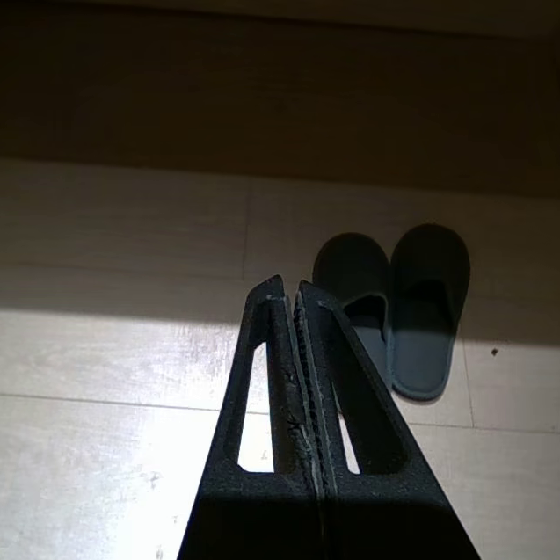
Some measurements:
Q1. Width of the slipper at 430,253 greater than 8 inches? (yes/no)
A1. No

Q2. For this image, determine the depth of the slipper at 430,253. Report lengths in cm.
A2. 78.3

